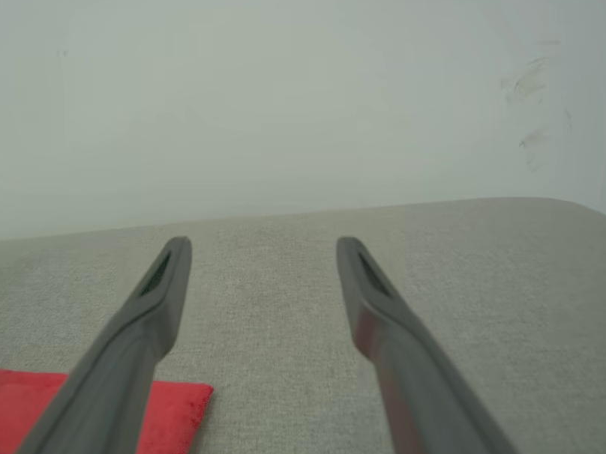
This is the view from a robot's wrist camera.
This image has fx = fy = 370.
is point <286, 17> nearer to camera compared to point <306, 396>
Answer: nope
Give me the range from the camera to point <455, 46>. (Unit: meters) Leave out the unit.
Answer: 0.58
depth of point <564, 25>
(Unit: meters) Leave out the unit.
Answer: 0.57
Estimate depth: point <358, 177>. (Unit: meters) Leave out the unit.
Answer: 0.68
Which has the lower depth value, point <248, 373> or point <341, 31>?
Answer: point <248, 373>
